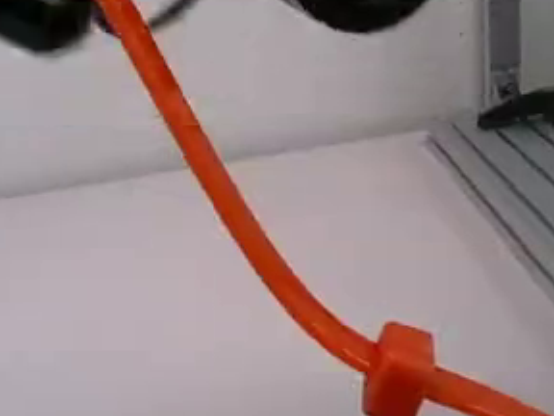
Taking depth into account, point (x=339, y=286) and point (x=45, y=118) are 43.1 cm apart.
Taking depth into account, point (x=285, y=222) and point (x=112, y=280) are 17.2 cm apart.
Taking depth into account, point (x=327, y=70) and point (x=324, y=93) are 2.8 cm apart.
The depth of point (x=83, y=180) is 92.1 cm.
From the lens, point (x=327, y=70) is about 89.0 cm away.
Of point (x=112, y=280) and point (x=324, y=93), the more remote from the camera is point (x=324, y=93).
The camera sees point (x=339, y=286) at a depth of 63.7 cm.
